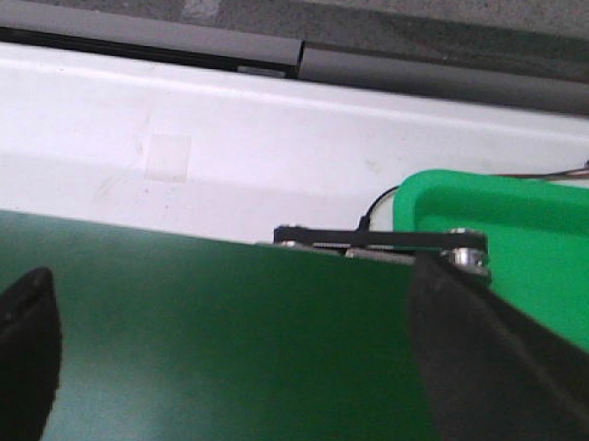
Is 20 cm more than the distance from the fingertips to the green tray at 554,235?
No
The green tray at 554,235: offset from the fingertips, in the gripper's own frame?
21.9 cm right, 13.4 cm down and 26.9 cm forward
